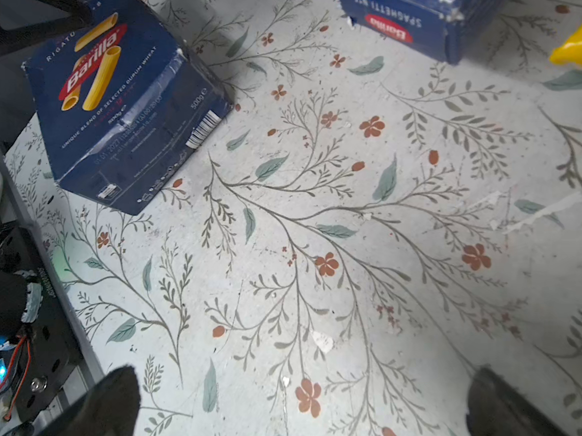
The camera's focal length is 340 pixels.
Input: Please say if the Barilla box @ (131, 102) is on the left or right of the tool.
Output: Left.
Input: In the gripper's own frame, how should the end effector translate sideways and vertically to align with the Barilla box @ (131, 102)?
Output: Left 13.1 centimetres, then up 3.5 centimetres.
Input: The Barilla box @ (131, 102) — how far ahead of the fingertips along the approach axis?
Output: 19.0 centimetres.
